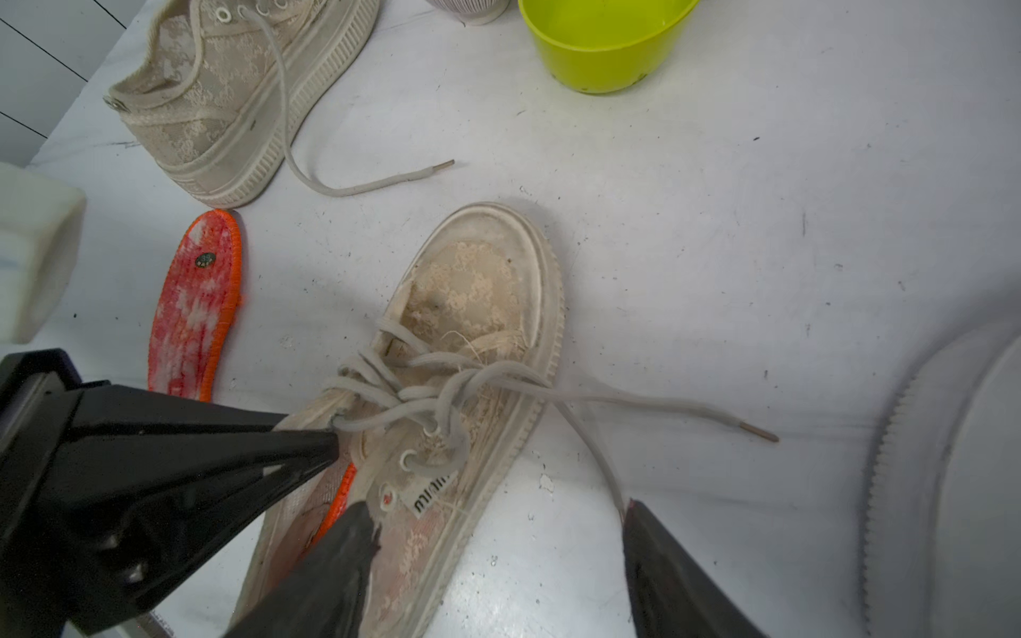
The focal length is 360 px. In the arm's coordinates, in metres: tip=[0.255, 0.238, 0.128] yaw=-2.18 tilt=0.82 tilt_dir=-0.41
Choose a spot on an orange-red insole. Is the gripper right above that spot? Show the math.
Orange-red insole: at (197, 307)
Going straight down, the gripper lands at: (539, 488)
Gap right in the image ≈ -0.257 m
Gap up in the image ≈ 0.113 m
Image right, in the arm's axes = (cos(yaw), sin(yaw)) = (cos(-2.18), sin(-2.18)) = (-0.572, -0.820)
Image up, in the arm's axes = (-sin(yaw), cos(yaw)) = (0.820, -0.572)
Move = gap right × image right + gap up × image up = -0.257 × (-0.572, -0.820) + 0.113 × (0.820, -0.572) = (0.240, 0.146) m
Goal = tip + move = (0.255, 0.238) + (0.240, 0.146) = (0.495, 0.384) m
Length of the move = √(0.240² + 0.146²) = 0.281 m
Lined up (within 0.02 m)? 0.281 ≥ 0.02, so no
